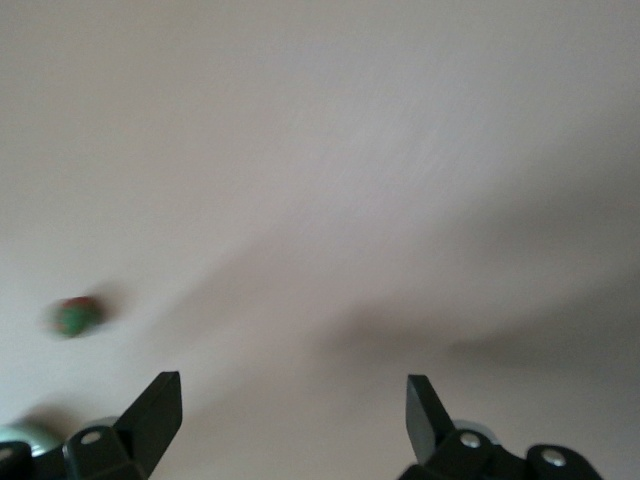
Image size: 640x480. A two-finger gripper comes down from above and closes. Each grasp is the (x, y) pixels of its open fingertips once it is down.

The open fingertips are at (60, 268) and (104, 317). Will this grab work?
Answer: No

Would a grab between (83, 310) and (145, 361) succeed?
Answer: No

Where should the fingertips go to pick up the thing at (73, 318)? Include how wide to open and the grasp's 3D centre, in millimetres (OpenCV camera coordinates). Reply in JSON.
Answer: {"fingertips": [[56, 298], [91, 337]], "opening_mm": 48, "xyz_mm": [-202, 62, 312]}

